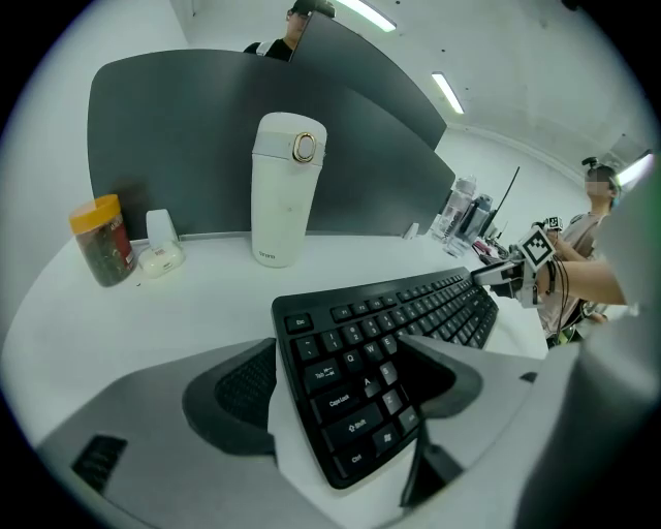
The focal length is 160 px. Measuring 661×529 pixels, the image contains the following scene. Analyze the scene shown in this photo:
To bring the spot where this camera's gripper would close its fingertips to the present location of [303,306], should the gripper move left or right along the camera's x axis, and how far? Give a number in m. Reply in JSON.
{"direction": "left", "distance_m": 0.031}

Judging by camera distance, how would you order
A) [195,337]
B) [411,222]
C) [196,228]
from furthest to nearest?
[411,222] → [196,228] → [195,337]

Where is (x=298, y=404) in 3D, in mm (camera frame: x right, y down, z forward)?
(-22, 96, 82)

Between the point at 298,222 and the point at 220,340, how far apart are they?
5.63 inches

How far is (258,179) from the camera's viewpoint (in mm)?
135

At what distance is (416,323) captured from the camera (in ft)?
0.466

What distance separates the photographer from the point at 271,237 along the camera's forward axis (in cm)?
17.0

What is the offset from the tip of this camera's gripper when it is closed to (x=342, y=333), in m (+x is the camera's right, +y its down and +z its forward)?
(0.000, 0.001, 0.004)

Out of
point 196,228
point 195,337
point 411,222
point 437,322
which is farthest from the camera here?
point 411,222

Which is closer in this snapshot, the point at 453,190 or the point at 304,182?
the point at 304,182

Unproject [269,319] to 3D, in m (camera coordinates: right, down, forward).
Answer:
(-0.062, 0.057, 0.142)

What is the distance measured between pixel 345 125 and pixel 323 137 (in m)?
0.102

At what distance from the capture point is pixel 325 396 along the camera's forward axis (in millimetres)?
78

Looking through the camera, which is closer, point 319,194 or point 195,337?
point 195,337

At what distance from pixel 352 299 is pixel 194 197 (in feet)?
0.750

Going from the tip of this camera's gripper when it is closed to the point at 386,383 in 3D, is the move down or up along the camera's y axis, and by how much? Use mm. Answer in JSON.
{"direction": "down", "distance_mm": 34}

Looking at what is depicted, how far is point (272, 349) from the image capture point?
3.73 inches

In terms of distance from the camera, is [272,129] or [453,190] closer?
[272,129]

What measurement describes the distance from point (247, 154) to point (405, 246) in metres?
0.403

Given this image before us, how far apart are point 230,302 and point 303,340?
9.4 centimetres

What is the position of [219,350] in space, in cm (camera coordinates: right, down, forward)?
(-6.5, 5.2, 7.2)

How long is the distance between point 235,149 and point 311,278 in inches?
7.49

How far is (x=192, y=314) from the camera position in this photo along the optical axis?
0.378 feet

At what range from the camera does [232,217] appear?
19.8 cm

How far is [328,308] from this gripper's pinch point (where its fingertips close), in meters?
0.025

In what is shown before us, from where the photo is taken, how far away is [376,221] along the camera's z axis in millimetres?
351

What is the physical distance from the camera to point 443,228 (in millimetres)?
544
